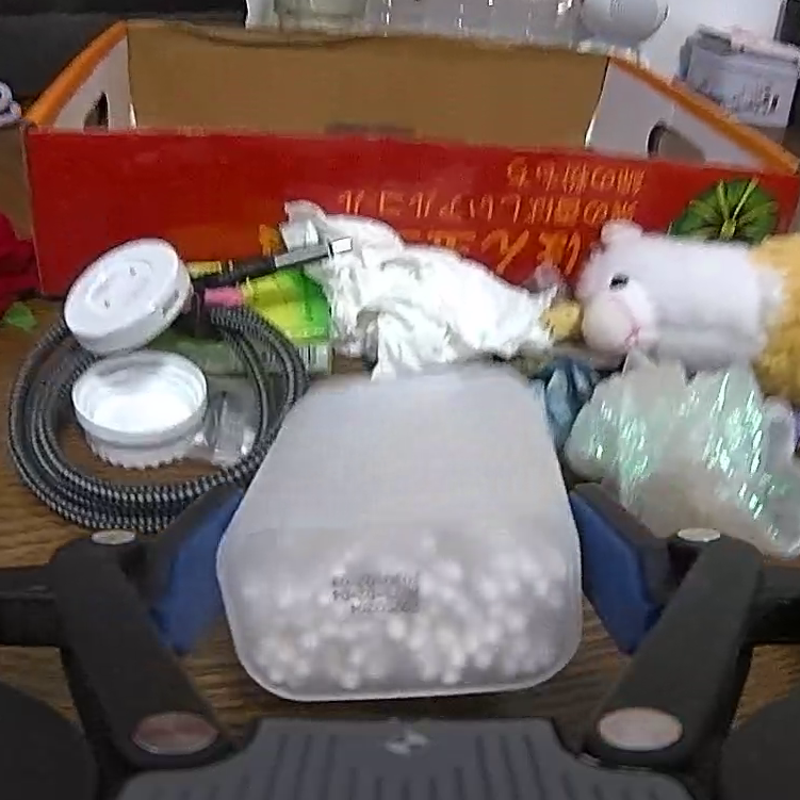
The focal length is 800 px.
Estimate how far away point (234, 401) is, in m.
0.231
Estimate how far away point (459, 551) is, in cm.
11.5
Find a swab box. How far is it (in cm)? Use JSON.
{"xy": [404, 529], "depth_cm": 11.6}
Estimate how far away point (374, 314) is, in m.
0.269
